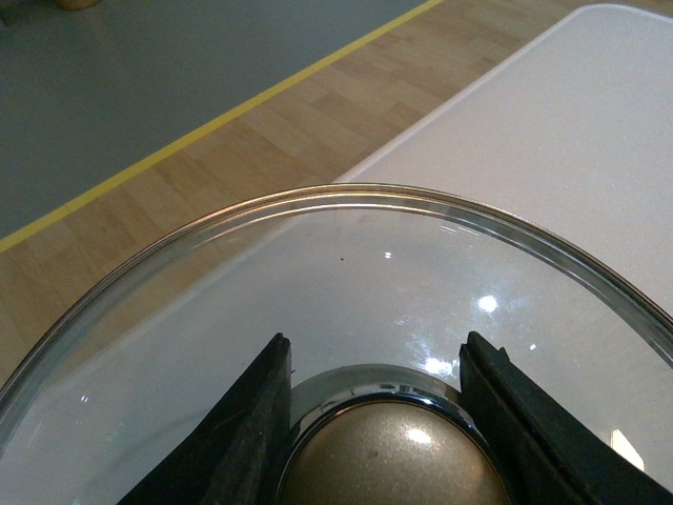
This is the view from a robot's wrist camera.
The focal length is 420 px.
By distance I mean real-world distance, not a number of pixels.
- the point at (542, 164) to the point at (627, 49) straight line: 8.1 inches
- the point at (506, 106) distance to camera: 14.3 inches
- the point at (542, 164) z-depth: 12.5 inches
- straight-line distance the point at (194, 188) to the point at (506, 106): 47.5 inches
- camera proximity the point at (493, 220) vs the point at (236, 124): the point at (493, 220)
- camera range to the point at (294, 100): 67.2 inches
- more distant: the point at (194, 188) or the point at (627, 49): the point at (194, 188)
